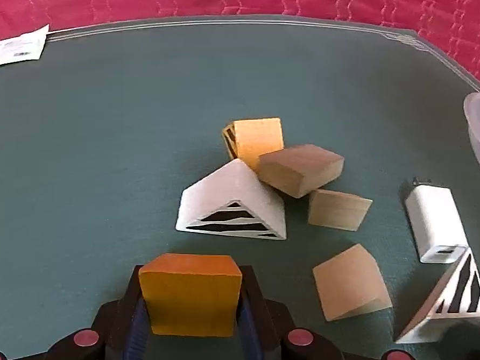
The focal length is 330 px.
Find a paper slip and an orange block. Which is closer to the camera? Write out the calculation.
Paper slip: at (28, 47), depth ≈ 38.2 cm
Orange block: at (189, 292), depth ≈ 9.7 cm
Comparison: 9.7 < 38.2
Closer: orange block
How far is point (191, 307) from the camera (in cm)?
10.0
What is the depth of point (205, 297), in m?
0.098
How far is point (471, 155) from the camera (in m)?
0.228
